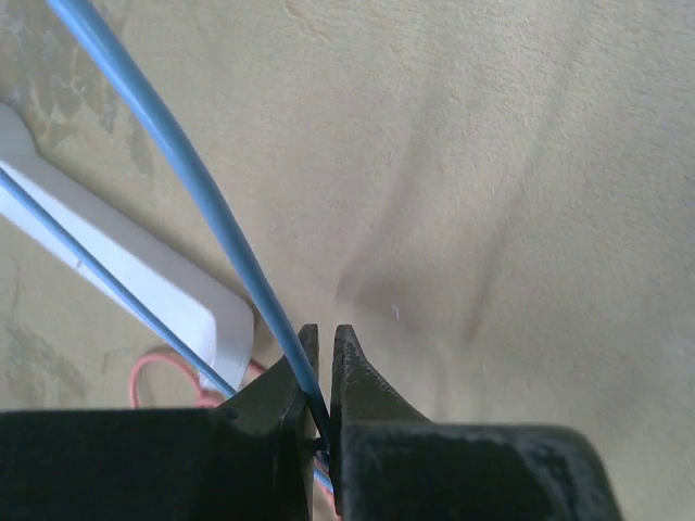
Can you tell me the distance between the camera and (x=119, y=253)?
0.18m

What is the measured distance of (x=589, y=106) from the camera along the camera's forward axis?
0.12 m

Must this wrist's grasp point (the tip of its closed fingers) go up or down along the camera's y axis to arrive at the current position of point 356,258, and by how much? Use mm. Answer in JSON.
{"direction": "up", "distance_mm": 27}

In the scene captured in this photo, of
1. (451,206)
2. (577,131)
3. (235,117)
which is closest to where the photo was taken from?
(577,131)

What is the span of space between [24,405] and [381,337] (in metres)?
0.29

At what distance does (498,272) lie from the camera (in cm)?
13.9

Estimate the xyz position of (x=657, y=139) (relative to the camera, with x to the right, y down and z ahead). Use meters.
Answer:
(0.082, -0.034, 0.112)

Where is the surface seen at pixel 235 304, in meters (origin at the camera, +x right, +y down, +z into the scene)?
(-0.049, 0.017, 0.177)

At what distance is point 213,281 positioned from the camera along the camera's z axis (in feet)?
0.61

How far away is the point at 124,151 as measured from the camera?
0.19 meters

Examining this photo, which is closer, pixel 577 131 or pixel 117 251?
pixel 577 131

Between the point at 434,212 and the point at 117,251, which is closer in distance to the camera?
the point at 434,212

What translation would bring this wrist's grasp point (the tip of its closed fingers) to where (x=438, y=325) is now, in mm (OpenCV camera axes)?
(39, -3, 5)

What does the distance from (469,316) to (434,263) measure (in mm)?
22

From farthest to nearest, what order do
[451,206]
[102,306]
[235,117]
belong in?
1. [102,306]
2. [235,117]
3. [451,206]

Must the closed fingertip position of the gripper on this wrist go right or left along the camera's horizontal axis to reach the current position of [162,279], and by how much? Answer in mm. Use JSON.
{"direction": "left", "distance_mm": 71}

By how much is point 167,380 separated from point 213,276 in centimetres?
7.7

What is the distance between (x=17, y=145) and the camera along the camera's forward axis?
0.671 feet

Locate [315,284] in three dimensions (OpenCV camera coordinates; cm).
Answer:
(-1.5, 0.8, 17.0)

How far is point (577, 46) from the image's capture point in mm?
114

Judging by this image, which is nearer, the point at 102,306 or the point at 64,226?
the point at 64,226

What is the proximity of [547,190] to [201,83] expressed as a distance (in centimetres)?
13.4

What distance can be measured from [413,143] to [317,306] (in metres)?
0.07

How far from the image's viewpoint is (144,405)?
24.1 cm

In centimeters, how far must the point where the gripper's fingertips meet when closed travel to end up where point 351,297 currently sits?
2.2

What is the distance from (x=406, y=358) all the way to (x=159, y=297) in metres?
0.11

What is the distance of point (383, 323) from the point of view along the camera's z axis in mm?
162
